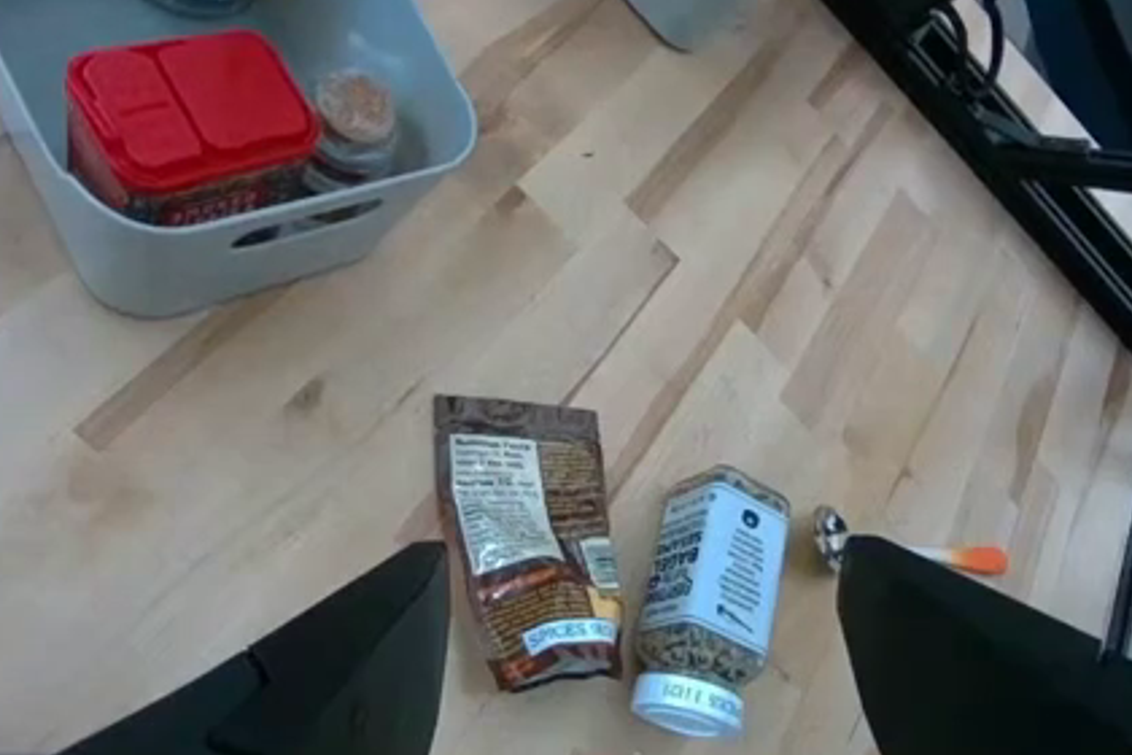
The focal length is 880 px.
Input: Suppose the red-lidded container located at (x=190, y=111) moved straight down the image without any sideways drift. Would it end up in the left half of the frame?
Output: yes
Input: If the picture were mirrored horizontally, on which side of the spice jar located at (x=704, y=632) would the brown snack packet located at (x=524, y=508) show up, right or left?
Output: right
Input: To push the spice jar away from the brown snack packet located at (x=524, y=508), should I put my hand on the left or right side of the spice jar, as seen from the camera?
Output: left
